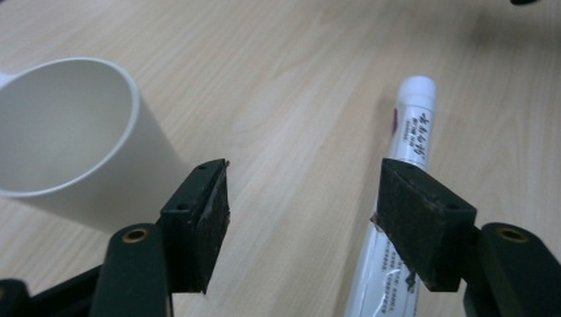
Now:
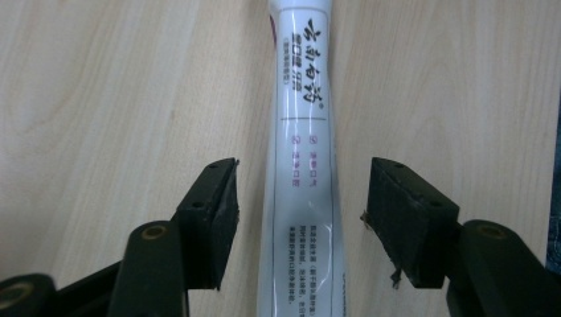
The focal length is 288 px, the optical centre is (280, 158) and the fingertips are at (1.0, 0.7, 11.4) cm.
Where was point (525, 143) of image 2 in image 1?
out of view
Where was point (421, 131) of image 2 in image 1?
[483, 200]
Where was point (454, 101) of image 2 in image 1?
[510, 187]
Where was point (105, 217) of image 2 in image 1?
[266, 192]
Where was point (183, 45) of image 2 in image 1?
[336, 113]
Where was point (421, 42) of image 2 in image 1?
[488, 148]
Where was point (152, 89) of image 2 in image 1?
[313, 131]
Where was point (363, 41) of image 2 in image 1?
[447, 138]
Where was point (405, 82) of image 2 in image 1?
[475, 167]
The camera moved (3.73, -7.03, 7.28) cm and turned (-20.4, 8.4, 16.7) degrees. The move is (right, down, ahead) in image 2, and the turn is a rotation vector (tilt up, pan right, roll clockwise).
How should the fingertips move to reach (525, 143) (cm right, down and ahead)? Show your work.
Same point in image 1: out of view, so can't triangulate
Depth by eye ~ 14.2 cm
Right of the camera = (x - centre x) * depth / focal length = (525 - 280) * 14.2 / 288 = 12.1 cm
Down from the camera = (y - centre y) * depth / focal length = (143 - 158) * 14.2 / 288 = -0.7 cm
Offset = (right, down, depth) - fingertips = (12.1, -0.7, 14.2) - (1.0, 0.7, 11.4) = (11.1, -1.4, 2.8) cm
Would closing now pinch that exact spot? no
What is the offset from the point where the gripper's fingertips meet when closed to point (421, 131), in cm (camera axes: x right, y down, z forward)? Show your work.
Same point in image 1: (483, 200)
Lens distortion: small
Corrected for the turn = (483, 200) rotated by (20.4, -8.4, -16.7) degrees = (422, 46)
Shift in y = 46 - 131 = -85 px
Pixels from centre = 46 - 158 = -112 px
Depth = (focal length * move down - pixels from centre * move ahead) / shift = (288 * (-7.03) - (-112) * 7.28) / (-85) = (-2024.64 - (-815.36)) / (-85) = -1209.28 / (-85) = 14.2 cm
Right of the camera = (x - centre x) * depth / focal length = (421 - 280) * 14.2 / 288 = 7.0 cm
Down from the camera = (y - centre y) * depth / focal length = (131 - 158) * 14.2 / 288 = -1.3 cm
Offset = (right, down, depth) - fingertips = (7.0, -1.3, 14.2) - (1.0, 0.7, 11.4) = (6.0, -2.0, 2.8) cm
Would closing now pinch that exact spot? no
